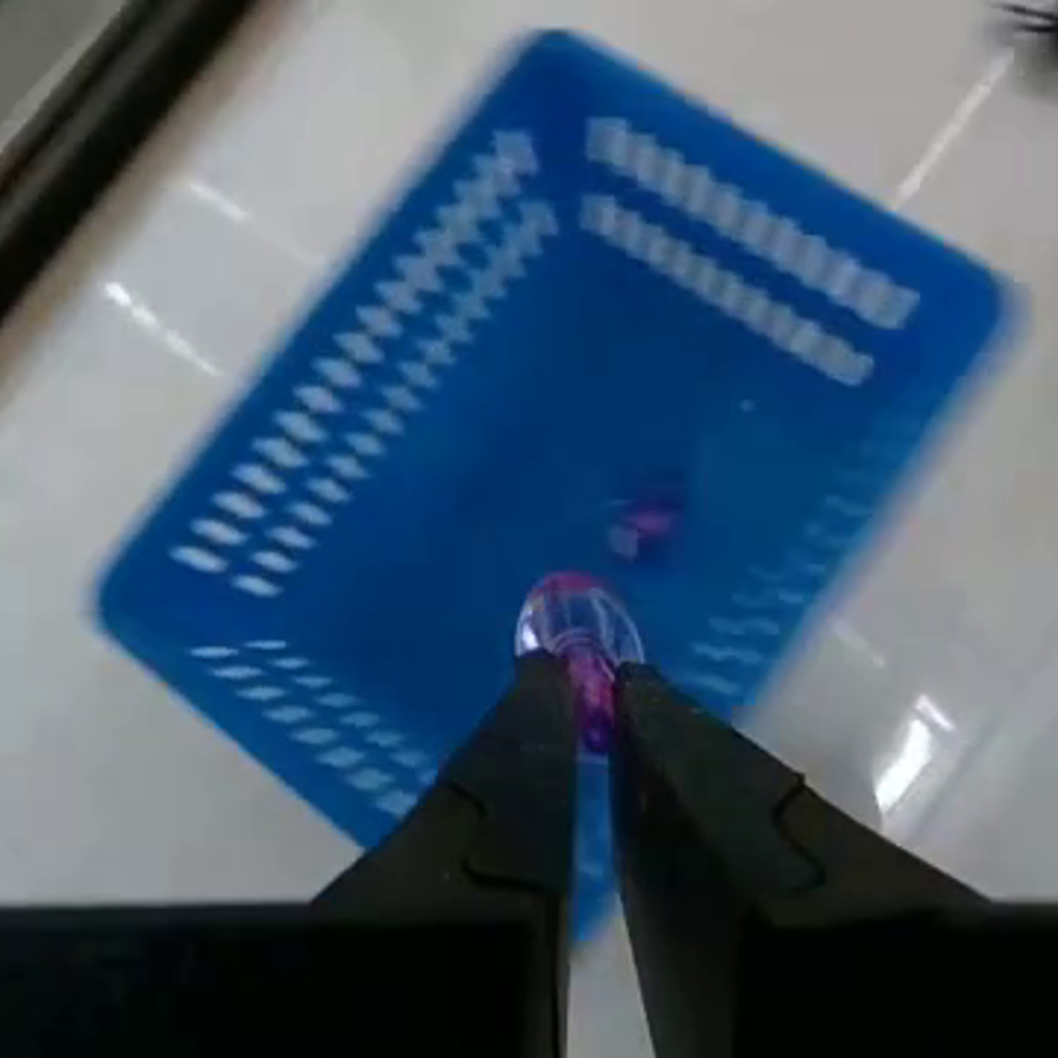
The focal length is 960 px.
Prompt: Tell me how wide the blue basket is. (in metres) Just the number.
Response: 0.151

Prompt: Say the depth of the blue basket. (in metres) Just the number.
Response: 0.236

